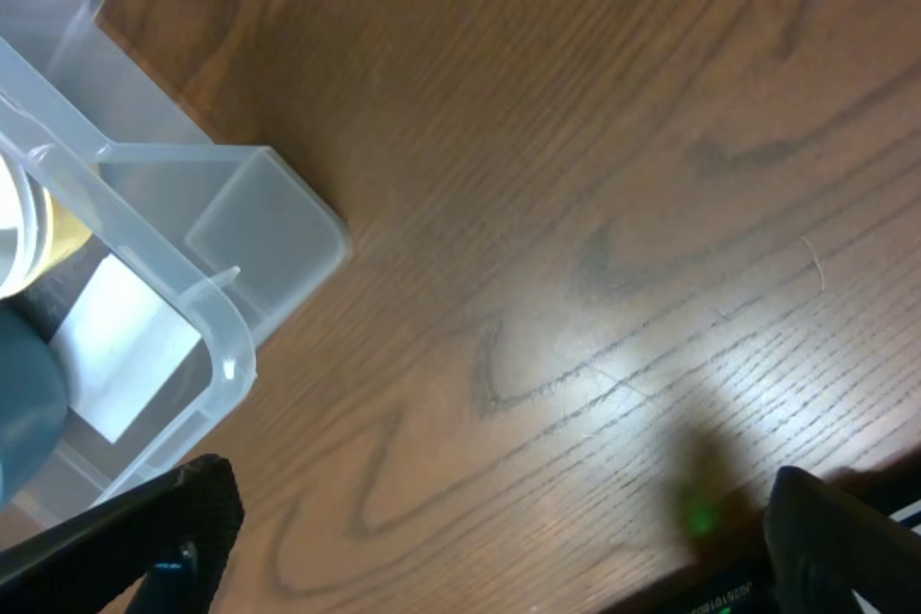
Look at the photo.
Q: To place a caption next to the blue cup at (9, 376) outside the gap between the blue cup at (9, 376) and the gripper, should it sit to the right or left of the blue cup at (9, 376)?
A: left
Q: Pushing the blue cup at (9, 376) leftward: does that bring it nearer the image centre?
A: no
